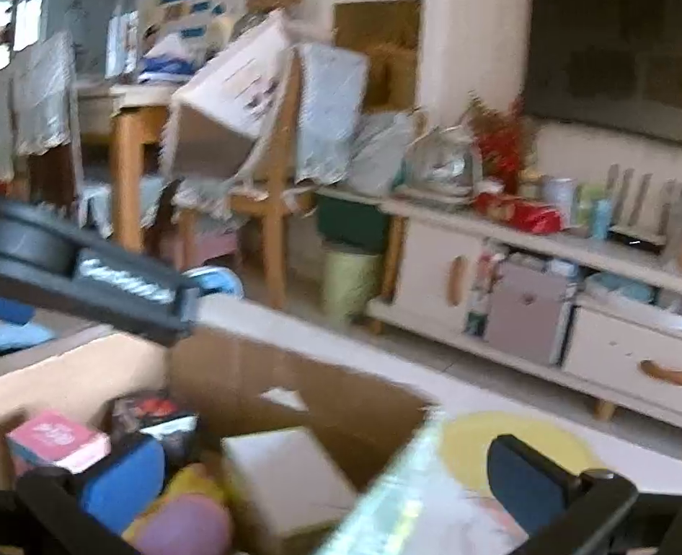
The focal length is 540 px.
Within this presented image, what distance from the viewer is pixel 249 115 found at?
4.942 ft

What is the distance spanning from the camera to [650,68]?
3.992 ft

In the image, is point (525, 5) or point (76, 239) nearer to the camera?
point (76, 239)

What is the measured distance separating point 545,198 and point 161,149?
117.6 centimetres

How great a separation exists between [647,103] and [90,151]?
5.676 feet

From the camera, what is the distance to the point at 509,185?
148.6cm

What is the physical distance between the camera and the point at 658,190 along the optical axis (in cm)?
130.8

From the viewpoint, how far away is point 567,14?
1.323 metres

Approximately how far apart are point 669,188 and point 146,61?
1.569 meters

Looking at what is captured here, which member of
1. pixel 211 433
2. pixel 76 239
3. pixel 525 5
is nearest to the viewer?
pixel 76 239

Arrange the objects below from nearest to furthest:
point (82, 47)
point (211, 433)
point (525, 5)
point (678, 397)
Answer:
1. point (211, 433)
2. point (678, 397)
3. point (525, 5)
4. point (82, 47)

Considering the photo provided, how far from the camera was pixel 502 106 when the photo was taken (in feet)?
5.105

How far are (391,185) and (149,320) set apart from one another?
5.162ft

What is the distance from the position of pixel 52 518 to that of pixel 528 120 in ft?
5.387

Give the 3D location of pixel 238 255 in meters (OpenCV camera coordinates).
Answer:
(-0.408, -0.088, 2.113)

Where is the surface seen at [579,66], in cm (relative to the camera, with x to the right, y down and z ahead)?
(67.9, -60.9, 134.2)

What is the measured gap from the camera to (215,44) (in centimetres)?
219.5

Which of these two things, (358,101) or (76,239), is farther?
(358,101)

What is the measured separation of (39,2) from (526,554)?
4.554 m

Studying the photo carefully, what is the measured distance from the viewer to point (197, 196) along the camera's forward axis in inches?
66.88

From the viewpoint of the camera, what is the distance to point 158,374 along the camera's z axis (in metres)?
0.360

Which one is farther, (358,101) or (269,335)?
(358,101)

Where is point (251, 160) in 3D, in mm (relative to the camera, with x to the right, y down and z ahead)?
(-267, -355, 1586)
